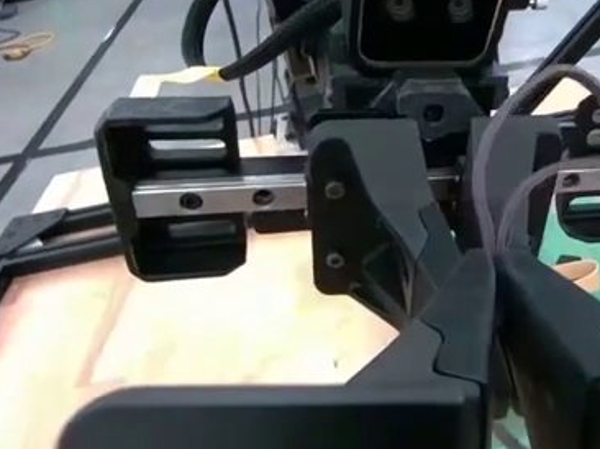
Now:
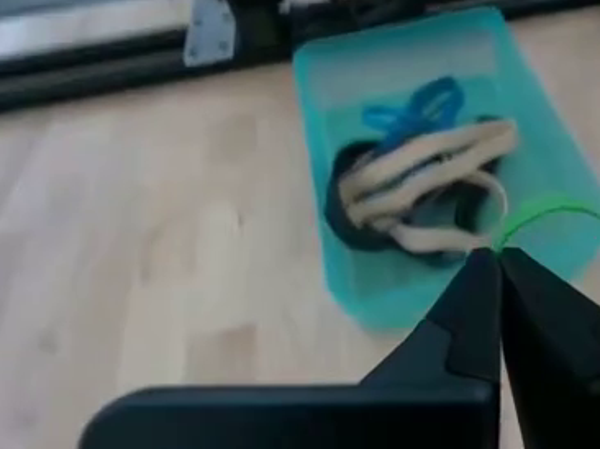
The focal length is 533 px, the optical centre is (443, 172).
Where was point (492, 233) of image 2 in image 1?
hidden
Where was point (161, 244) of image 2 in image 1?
hidden
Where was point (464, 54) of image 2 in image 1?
hidden
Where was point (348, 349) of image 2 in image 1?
out of view
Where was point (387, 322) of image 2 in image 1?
out of view
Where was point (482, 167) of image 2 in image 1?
hidden
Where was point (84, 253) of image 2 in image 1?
hidden
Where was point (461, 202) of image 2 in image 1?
hidden
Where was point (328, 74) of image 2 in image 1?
hidden
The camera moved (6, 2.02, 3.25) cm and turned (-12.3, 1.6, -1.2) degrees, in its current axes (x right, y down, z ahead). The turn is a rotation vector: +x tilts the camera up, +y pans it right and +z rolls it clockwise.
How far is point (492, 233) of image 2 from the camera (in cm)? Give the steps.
Match in image 1: hidden, so can't triangulate
Depth by eye: about 38.0 cm
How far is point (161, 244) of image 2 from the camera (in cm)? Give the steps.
Match in image 1: hidden, so can't triangulate
Depth by eye: about 41.6 cm
